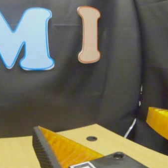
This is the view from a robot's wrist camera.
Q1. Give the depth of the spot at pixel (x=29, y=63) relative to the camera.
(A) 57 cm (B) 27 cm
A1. (A) 57 cm

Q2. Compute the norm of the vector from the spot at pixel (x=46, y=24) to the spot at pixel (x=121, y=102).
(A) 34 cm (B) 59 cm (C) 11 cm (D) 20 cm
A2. (B) 59 cm

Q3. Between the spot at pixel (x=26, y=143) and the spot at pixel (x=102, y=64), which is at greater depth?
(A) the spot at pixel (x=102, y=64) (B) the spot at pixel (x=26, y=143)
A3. (A) the spot at pixel (x=102, y=64)

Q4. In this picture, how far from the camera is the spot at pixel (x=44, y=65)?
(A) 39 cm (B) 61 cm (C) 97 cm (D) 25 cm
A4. (B) 61 cm

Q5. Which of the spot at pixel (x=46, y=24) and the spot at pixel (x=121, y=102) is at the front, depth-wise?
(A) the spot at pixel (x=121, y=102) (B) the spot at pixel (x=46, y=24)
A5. (B) the spot at pixel (x=46, y=24)

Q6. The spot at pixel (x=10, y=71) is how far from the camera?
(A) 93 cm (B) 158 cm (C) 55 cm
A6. (C) 55 cm

